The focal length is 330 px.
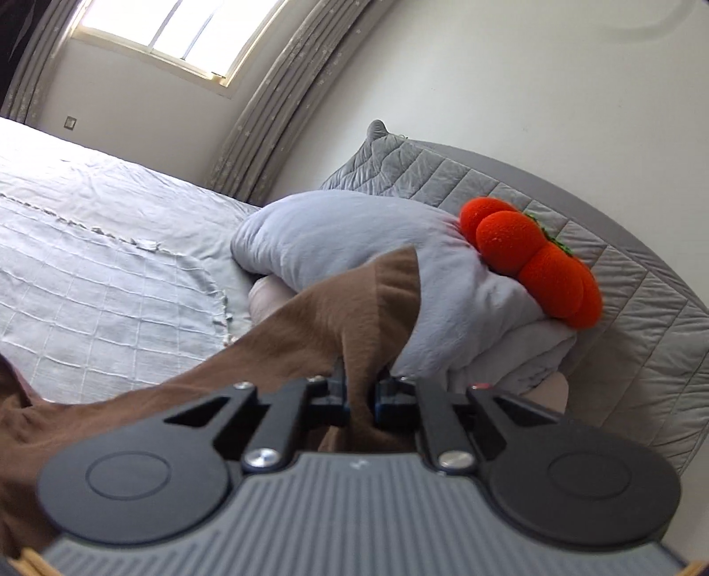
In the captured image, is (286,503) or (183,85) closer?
(286,503)

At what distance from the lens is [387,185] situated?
1.269 meters

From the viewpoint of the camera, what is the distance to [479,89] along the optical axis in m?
1.142

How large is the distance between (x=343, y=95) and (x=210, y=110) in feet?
2.951

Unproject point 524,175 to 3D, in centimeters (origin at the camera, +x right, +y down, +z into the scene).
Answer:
(53.1, -35.2, 90.7)

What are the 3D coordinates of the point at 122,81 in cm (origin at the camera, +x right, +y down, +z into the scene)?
(-150.0, -130.1, 137.7)

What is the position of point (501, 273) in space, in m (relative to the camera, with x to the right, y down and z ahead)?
(0.235, -0.020, 0.501)

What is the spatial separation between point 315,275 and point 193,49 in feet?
7.368

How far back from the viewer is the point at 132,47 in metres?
1.297

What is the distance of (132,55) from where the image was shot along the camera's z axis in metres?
1.318

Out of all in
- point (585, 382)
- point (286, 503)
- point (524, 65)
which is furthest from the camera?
point (524, 65)

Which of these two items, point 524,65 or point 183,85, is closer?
point 524,65

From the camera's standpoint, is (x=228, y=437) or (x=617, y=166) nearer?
(x=228, y=437)

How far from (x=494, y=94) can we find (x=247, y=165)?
161.5cm

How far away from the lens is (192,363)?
0.435 meters

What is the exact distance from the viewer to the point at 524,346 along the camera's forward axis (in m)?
0.423

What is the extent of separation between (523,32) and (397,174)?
936 millimetres

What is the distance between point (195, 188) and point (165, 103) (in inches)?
43.50

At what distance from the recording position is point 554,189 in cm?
82.7

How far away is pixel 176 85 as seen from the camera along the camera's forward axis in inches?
63.26

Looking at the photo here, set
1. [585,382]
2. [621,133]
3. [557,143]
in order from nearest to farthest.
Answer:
[585,382]
[621,133]
[557,143]

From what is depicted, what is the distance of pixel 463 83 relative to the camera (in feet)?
3.968

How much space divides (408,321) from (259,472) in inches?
3.91
